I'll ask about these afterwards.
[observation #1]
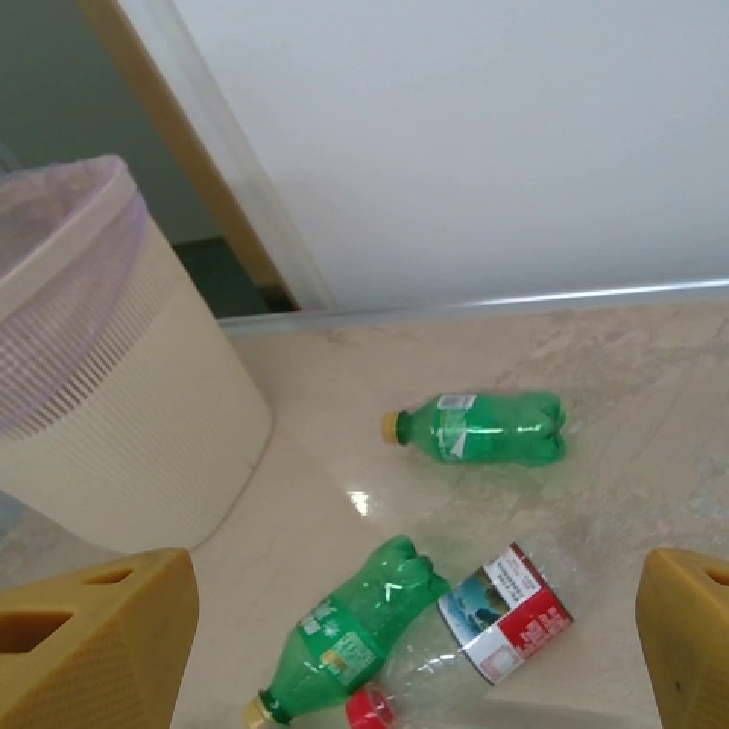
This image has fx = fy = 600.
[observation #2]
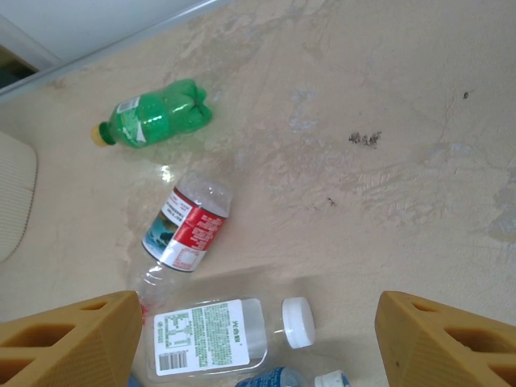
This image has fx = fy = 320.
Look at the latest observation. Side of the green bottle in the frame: left.
